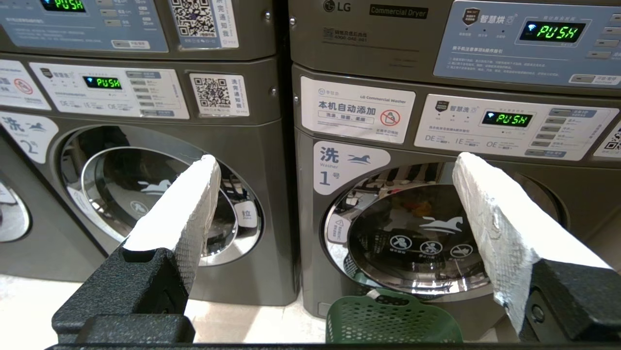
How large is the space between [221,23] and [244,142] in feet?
0.795

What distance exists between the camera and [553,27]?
40.8 centimetres

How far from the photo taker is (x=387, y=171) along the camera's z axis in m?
0.632

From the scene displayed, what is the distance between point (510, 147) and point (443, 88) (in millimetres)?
173

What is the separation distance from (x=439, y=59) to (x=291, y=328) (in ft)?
3.511

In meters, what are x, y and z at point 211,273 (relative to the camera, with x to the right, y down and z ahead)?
(-0.341, 0.331, 1.074)

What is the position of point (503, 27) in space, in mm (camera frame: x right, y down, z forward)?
(254, -196, 415)

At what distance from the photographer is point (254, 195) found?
2.599 feet

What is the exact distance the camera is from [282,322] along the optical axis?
119.8cm

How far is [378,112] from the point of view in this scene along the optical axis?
0.540 metres

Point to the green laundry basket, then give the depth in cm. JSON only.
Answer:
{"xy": [393, 321], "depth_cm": 94.0}

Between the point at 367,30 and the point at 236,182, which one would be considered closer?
the point at 367,30

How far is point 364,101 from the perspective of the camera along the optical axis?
0.532 meters

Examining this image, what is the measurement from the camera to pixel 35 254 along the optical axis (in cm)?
115.7

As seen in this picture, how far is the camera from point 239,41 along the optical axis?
51.7cm

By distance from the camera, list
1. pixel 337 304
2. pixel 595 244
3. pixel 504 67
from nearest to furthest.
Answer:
pixel 504 67, pixel 595 244, pixel 337 304

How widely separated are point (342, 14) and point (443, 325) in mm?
874

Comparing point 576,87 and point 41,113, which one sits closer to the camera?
point 576,87
